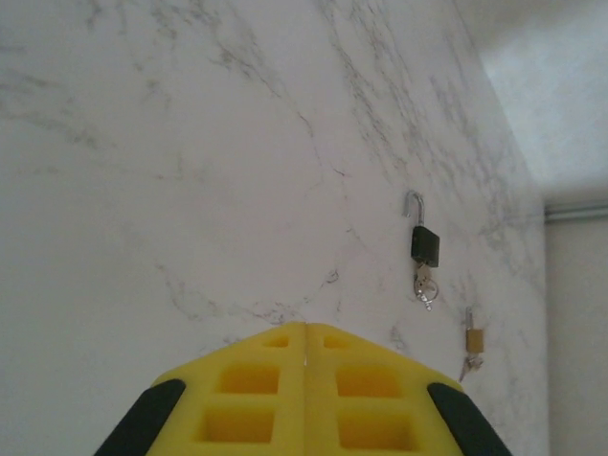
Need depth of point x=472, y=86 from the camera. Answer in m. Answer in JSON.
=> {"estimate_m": 0.506}
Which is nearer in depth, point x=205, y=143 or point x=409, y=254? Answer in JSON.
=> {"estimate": "point x=205, y=143"}
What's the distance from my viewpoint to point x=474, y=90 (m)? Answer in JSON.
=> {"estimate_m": 0.512}
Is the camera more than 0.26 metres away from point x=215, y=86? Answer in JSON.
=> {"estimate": false}
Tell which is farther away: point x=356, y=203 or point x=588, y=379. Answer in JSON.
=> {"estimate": "point x=588, y=379"}
